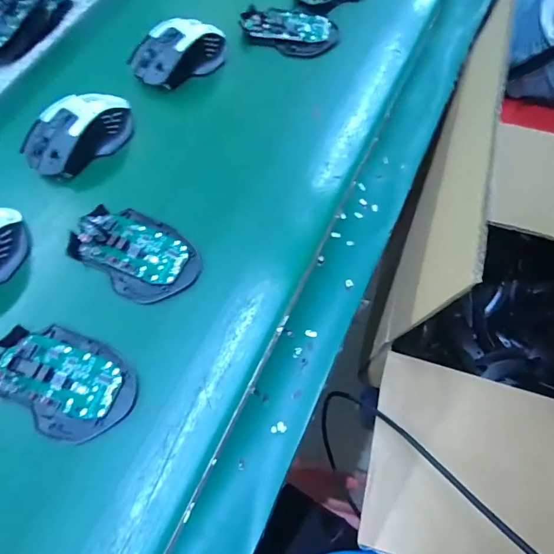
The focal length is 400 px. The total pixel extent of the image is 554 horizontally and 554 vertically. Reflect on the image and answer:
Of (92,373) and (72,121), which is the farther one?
(72,121)

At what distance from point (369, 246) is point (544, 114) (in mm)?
681

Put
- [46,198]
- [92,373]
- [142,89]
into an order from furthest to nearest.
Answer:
[142,89]
[46,198]
[92,373]

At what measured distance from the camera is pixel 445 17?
1.591ft

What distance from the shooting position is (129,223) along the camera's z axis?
365 millimetres

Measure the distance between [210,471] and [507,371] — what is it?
0.436 m

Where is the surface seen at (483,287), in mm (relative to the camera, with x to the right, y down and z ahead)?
(296, 16, 576)

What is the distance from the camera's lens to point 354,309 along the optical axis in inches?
13.26

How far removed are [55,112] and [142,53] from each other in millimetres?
119

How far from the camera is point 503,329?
577mm

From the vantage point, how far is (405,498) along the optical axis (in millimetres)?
345

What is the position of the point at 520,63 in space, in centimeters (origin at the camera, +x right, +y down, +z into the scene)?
(44.8, -39.2, 74.0)

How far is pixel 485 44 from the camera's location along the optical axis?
45.6 centimetres

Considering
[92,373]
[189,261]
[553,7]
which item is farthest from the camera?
[553,7]

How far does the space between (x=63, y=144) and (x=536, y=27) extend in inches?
31.50

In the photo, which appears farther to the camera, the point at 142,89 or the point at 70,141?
the point at 142,89

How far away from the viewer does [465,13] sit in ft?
1.580

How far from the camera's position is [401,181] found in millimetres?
391

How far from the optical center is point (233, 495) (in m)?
0.282

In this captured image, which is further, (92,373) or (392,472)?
(392,472)

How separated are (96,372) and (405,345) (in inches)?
15.06

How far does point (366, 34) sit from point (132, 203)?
0.345m

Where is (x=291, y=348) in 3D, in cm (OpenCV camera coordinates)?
(1.2, 5.7, 32.4)
